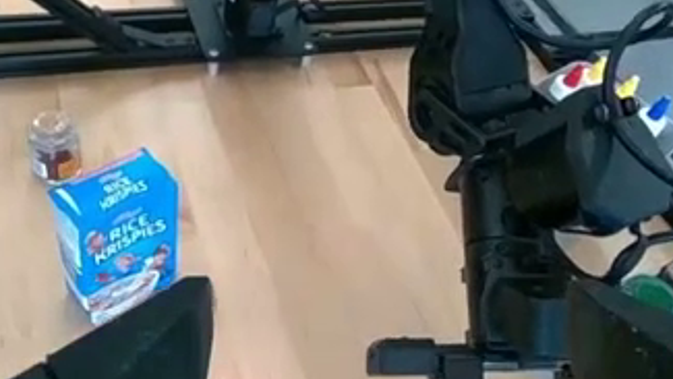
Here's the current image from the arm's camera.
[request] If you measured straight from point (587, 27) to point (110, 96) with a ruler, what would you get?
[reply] 2295 mm
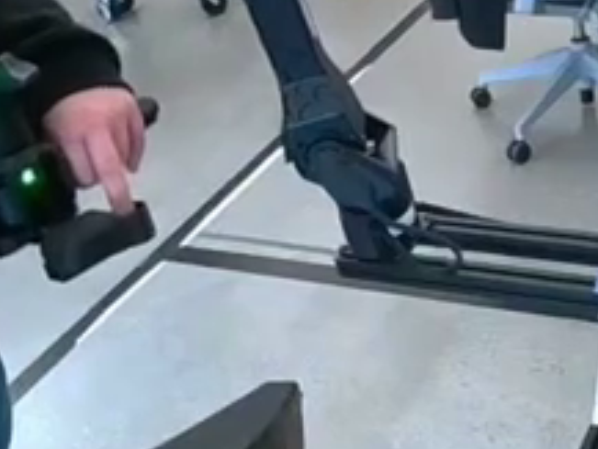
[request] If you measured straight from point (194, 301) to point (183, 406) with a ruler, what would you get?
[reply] 398 mm
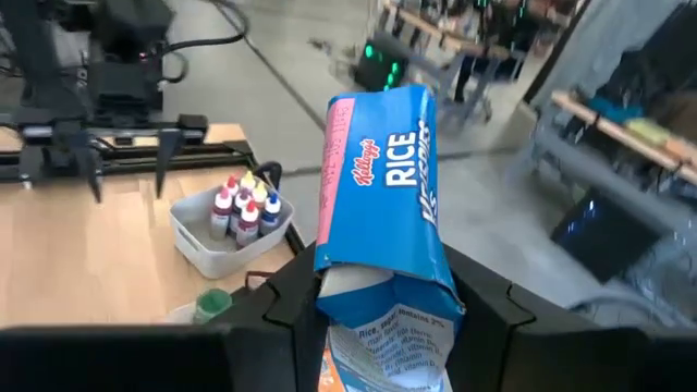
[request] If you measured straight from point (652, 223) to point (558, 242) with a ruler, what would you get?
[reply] 566 mm
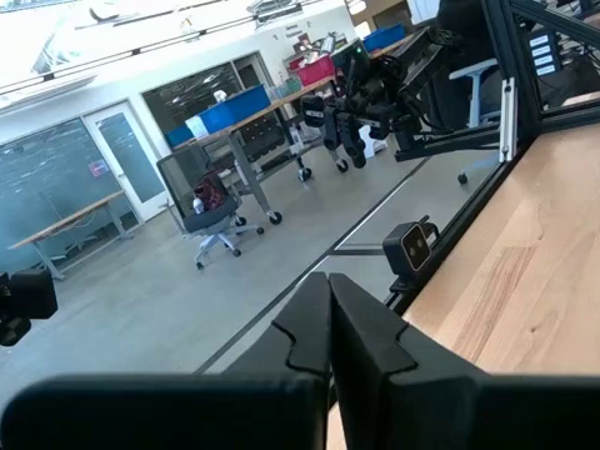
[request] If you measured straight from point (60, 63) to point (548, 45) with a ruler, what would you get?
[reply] 4898 mm
